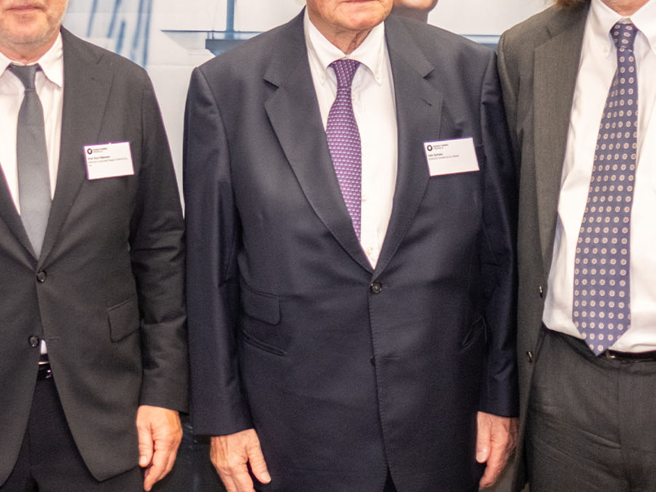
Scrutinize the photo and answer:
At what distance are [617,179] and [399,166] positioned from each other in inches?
17.2

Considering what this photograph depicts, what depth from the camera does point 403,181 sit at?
7.55 feet

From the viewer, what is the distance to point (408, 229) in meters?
2.30

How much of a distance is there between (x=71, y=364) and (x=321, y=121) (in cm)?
76

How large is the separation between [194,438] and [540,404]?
91cm

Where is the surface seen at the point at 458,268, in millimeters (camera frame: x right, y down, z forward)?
(276, 46, 2368)

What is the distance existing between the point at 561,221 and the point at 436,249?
10.4 inches

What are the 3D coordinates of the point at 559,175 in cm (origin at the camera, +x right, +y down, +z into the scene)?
(48, -15, 229)

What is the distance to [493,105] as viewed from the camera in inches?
98.0

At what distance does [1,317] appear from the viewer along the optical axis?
7.34ft

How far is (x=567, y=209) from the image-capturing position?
2.30 m

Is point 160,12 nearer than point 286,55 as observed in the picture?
No

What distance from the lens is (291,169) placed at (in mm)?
2311

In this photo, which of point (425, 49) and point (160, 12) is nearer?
point (425, 49)

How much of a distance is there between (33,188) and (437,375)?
97cm

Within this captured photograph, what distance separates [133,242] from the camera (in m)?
2.47

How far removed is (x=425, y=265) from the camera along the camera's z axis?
2325 millimetres

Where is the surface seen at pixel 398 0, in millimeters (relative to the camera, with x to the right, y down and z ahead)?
(204, -718, 3103)

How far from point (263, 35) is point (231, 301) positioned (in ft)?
2.01

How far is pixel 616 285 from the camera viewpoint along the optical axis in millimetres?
2205

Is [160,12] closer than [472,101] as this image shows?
No
